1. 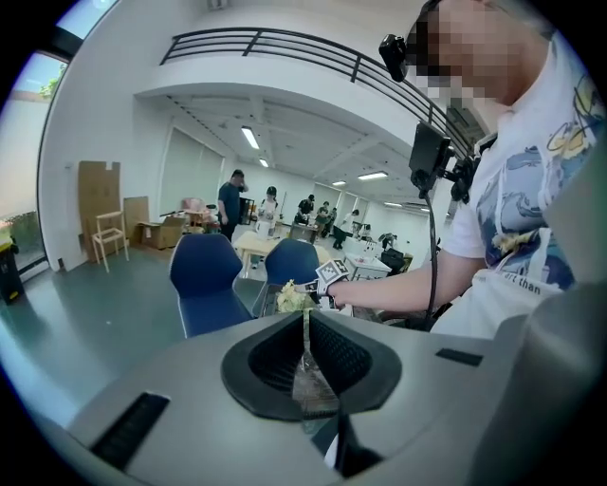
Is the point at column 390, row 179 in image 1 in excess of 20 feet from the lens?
No.

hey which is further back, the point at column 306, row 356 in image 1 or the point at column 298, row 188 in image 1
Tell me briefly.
That would be the point at column 298, row 188 in image 1.

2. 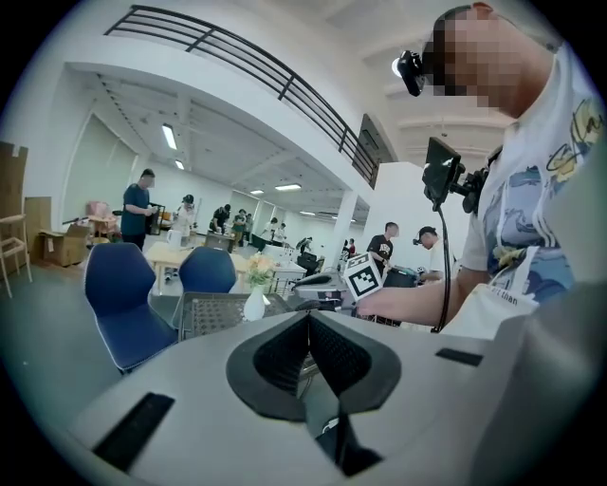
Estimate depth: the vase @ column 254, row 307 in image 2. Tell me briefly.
I'd estimate 2.2 feet.

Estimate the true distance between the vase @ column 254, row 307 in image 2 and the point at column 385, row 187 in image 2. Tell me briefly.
roughly 12.9 feet

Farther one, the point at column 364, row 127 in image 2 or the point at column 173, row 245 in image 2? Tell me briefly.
That's the point at column 364, row 127 in image 2.

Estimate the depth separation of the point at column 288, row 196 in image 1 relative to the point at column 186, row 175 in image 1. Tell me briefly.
The point at column 288, row 196 in image 1 sits 8.0 feet further back.

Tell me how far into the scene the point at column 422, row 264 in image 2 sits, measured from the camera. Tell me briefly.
8.4 feet, roughly.

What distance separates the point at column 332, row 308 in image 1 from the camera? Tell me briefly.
It's roughly 1.4 feet from the lens.

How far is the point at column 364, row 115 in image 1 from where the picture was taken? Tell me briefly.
I'd say 4.4 feet.

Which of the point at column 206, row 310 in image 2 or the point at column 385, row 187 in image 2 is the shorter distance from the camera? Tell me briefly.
It's the point at column 206, row 310 in image 2.

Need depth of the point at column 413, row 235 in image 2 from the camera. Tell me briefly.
Depth: 9.0 feet.

